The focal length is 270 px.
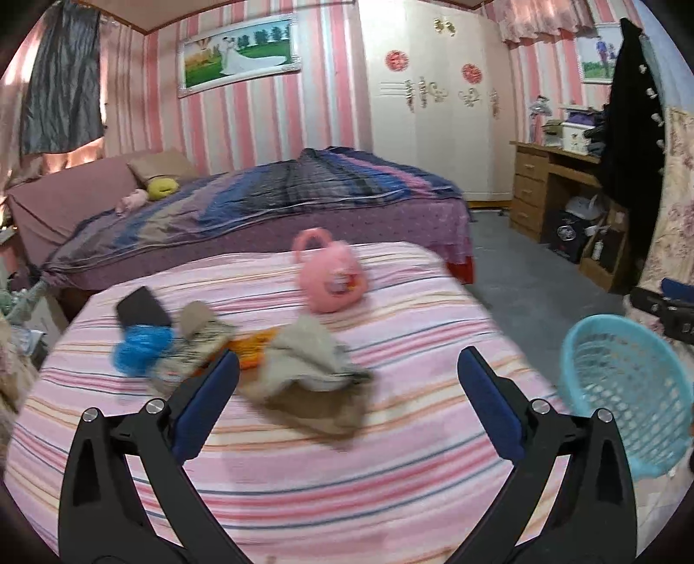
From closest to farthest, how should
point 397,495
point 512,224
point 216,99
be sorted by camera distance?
point 397,495
point 512,224
point 216,99

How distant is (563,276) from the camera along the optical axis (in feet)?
3.965

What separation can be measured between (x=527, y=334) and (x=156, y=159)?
121.50 inches

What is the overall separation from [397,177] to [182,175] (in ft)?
7.130

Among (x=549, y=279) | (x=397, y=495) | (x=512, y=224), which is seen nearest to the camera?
(x=397, y=495)

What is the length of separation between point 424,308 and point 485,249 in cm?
152.1

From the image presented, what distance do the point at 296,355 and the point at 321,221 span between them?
2.203ft

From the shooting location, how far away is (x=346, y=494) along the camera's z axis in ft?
0.459

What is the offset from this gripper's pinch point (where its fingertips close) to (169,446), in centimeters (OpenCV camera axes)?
(-4.8, 1.1, -8.1)

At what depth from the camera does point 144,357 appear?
0.738ft

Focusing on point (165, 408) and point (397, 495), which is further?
point (397, 495)

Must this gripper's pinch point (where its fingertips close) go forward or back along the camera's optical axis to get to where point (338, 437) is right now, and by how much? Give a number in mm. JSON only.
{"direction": "forward", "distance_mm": 52}

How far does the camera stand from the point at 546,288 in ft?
3.714

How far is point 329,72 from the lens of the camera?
6.991 feet

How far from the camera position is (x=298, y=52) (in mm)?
1967

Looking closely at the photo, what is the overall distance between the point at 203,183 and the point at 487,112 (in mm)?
2556

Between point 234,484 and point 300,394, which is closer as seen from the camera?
point 234,484

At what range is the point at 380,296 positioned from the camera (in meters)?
0.340

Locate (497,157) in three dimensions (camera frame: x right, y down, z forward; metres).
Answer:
(1.475, -1.160, 2.148)

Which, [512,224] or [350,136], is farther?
[350,136]

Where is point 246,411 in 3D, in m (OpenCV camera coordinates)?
(-0.089, 0.120, 0.206)

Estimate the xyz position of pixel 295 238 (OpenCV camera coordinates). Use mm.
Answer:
(-169, -124, 870)

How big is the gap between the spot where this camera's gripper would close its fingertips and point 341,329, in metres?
0.169

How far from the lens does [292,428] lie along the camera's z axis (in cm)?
19.2

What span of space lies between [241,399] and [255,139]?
2738 mm

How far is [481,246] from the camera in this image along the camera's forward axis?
1.623 m

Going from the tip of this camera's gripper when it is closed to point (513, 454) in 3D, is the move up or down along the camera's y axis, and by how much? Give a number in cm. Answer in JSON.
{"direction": "down", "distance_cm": 1.8}
